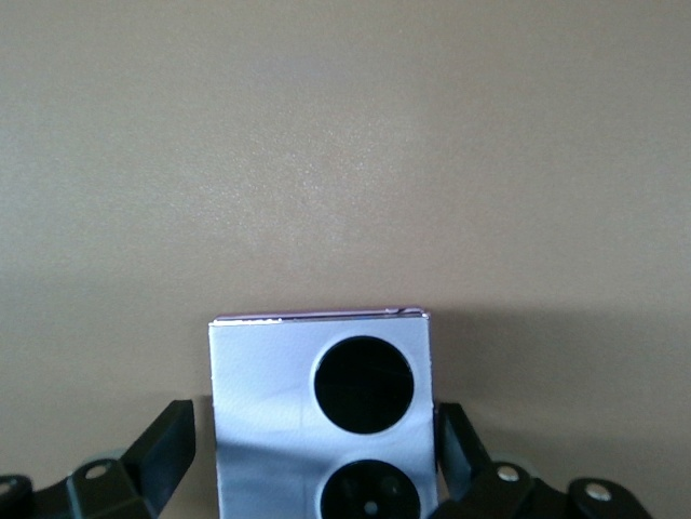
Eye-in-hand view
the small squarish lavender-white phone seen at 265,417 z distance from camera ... 5 in
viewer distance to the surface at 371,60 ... 6 in
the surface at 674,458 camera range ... 6 in
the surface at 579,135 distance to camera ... 6 in
